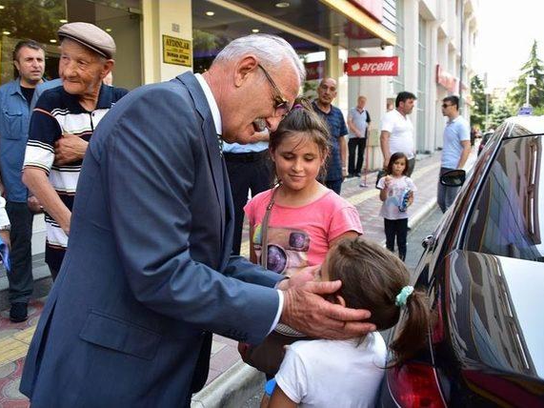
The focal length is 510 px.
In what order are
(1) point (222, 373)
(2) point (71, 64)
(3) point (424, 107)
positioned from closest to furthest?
1. (2) point (71, 64)
2. (1) point (222, 373)
3. (3) point (424, 107)

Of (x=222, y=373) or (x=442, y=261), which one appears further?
(x=222, y=373)

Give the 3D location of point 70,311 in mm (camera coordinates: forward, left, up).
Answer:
(1251, 497, -265)

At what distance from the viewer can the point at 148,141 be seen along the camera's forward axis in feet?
3.76

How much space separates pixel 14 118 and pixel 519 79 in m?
83.2

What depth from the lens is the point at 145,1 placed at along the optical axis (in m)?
6.25

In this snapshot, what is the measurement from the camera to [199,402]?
2.68 metres

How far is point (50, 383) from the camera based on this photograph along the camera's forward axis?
4.15 ft

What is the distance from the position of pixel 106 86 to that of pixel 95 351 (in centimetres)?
166

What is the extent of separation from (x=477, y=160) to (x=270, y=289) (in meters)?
1.84

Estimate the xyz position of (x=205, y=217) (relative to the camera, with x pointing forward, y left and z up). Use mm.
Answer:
(1294, 170, -35)

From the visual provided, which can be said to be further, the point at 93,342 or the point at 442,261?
the point at 442,261

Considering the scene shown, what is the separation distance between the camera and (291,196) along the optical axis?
2319 mm

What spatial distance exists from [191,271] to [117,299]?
0.21m

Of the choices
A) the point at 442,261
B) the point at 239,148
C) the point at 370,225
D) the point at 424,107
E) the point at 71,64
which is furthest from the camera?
the point at 424,107

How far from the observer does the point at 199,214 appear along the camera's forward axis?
128 centimetres

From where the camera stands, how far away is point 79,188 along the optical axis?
1.27 metres

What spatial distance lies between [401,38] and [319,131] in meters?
18.9

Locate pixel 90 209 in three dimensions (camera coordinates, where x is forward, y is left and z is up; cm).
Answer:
(124, 45, -1)

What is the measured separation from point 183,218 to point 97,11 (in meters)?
6.11

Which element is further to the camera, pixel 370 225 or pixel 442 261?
pixel 370 225

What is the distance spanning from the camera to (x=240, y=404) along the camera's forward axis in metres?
2.99

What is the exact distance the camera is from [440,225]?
2854mm
